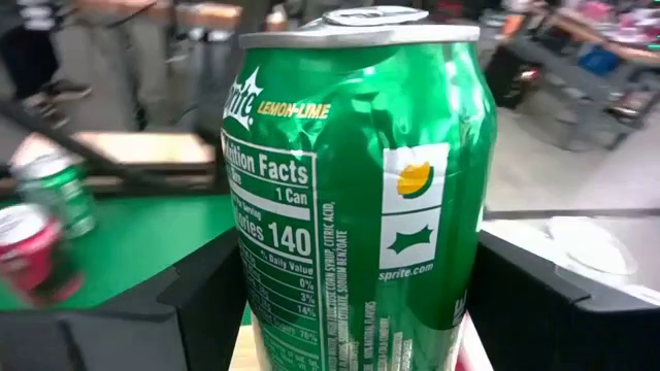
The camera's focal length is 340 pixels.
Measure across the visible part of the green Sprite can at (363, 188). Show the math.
Physical span ≈ 5.5 cm
Edge pixels: (230, 188), (486, 188)
Span in pixels = 486 - 230 = 256 px
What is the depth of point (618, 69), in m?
2.59
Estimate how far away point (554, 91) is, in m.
3.19
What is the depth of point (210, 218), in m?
0.55
